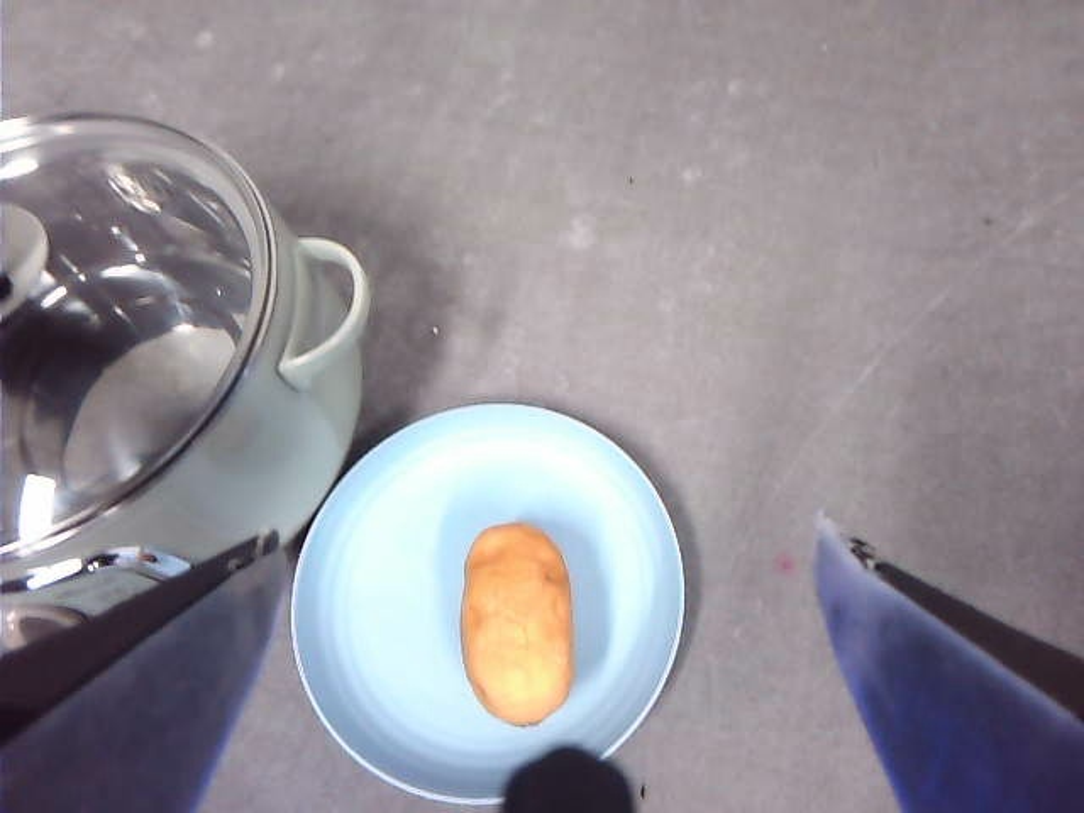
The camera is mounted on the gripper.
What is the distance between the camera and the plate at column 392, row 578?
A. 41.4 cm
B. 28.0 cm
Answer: A.
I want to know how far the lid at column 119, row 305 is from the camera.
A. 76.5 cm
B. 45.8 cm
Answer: B.
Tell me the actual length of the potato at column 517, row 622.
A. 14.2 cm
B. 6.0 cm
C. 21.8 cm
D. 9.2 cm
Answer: D.
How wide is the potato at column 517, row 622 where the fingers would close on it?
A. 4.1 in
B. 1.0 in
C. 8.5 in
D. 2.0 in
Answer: D.
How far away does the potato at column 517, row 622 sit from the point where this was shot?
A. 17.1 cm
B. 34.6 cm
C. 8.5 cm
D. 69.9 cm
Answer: B.
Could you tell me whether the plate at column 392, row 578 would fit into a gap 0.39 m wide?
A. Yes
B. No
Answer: A.
